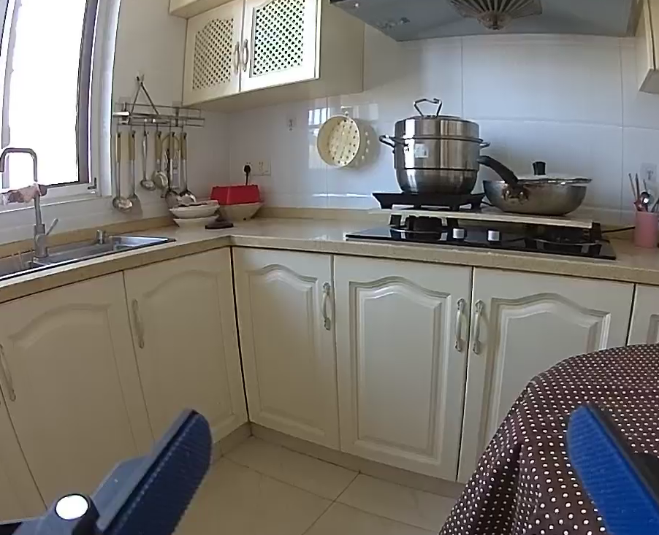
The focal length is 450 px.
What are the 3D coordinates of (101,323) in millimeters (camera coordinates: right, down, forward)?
(-617, 142, 1092)

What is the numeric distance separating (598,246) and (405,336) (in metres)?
0.62

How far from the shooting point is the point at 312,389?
1.44 m

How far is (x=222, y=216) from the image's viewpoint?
195.4 centimetres

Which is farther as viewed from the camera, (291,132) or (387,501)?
(291,132)

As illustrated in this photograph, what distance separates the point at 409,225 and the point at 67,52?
1580mm

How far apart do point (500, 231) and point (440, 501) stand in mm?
855

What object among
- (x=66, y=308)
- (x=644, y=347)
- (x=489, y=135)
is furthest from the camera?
(x=489, y=135)

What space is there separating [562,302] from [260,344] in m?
0.99

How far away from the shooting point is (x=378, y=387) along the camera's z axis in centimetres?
129.8

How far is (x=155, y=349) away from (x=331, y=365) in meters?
0.54

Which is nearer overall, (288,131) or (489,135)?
(489,135)

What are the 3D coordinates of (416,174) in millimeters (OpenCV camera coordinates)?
(265, -290, 1350)

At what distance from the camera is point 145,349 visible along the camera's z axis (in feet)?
4.02

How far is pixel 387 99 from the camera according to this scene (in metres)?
1.71

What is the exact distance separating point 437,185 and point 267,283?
62.3 cm

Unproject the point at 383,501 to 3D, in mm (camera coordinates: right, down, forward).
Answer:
(154, 734, 1269)

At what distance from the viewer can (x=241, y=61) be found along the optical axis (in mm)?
1697

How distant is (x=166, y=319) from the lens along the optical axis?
4.225ft

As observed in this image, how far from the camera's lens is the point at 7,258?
121.1 cm

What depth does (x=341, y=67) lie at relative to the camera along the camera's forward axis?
161.8cm

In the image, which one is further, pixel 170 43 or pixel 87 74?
pixel 170 43

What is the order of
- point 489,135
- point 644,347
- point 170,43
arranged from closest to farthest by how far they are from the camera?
point 644,347 < point 489,135 < point 170,43
